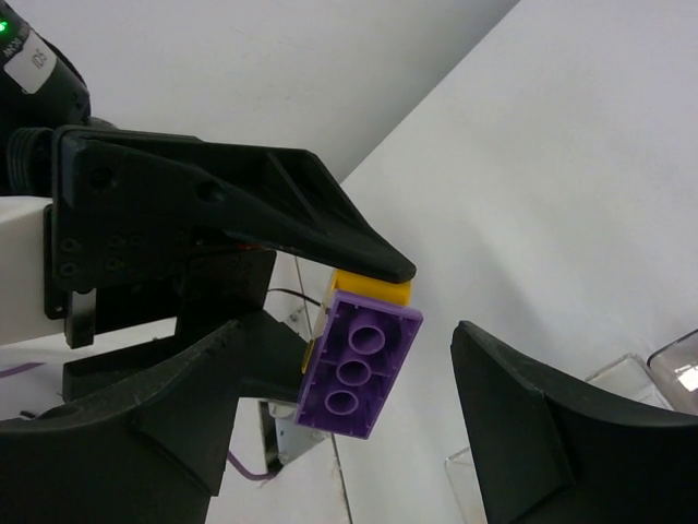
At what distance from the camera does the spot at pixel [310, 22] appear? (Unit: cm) 59.3 centimetres
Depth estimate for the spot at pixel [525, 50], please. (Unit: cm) 52.5 centimetres
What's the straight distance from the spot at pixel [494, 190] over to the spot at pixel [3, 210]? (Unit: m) 0.437 metres
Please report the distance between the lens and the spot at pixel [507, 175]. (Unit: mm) 472 millimetres
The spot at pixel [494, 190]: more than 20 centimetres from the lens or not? yes
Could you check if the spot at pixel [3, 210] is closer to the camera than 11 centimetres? no
